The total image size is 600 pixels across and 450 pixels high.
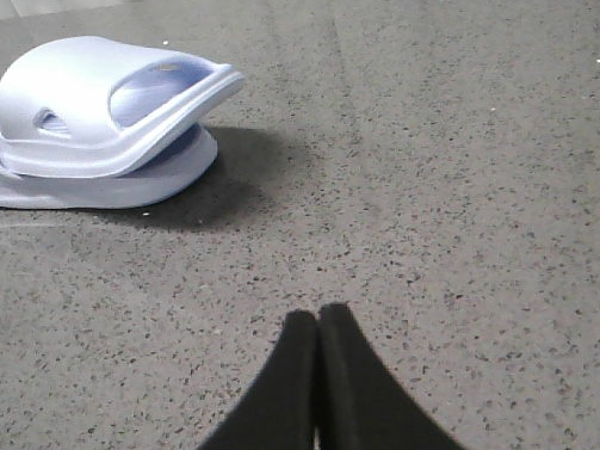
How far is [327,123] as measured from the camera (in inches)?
14.93

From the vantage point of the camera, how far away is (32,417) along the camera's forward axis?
262 millimetres

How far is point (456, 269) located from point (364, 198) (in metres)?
0.072

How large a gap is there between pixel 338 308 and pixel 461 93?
11.20 inches

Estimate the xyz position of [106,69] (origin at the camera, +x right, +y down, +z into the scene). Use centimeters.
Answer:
(-9.9, -8.0, 30.2)

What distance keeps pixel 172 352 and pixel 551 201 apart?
18.8cm

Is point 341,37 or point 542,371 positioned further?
point 341,37

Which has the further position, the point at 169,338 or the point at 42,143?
the point at 42,143

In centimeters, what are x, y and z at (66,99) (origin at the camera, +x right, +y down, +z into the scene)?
(-11.8, -6.3, 29.8)

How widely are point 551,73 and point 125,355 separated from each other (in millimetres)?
291

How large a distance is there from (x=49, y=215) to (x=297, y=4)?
1.034 feet

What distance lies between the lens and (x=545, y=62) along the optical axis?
36.4cm

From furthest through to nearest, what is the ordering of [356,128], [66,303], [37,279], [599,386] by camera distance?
[356,128] → [37,279] → [66,303] → [599,386]

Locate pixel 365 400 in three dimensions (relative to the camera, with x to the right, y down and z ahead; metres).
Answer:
(0.009, 0.024, 0.081)

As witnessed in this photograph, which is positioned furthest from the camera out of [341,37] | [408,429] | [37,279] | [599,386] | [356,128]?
[341,37]

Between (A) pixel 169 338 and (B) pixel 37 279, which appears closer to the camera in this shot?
(A) pixel 169 338

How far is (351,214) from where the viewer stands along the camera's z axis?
304mm

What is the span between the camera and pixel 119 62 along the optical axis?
0.307m

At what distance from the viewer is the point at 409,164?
0.323m

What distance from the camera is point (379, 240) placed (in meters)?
0.284

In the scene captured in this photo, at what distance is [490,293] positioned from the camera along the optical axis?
0.795ft

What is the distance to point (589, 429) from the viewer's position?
191 mm

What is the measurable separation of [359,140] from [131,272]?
0.500 ft
